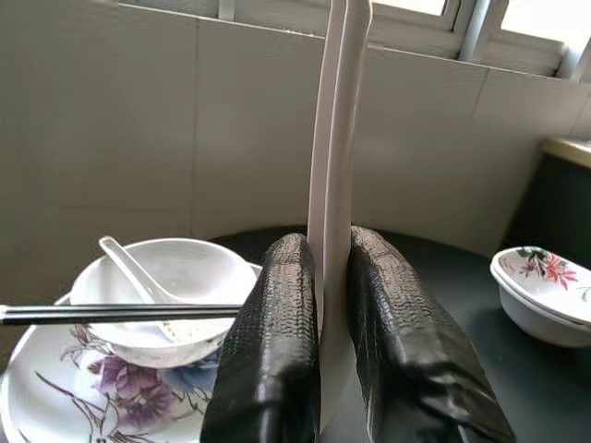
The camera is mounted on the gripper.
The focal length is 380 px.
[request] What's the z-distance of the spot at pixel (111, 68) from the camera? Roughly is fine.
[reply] 41 cm.
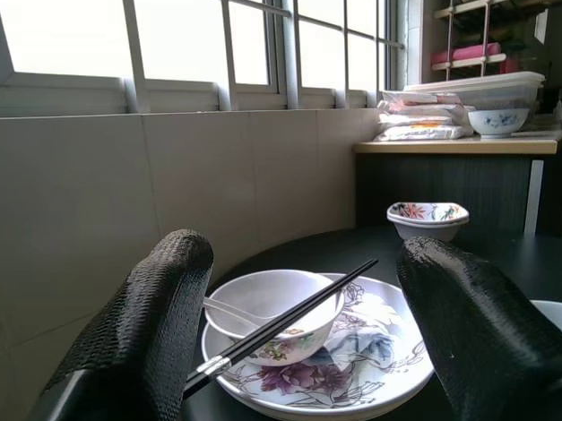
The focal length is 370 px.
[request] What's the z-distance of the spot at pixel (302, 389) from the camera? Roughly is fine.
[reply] 31 cm.
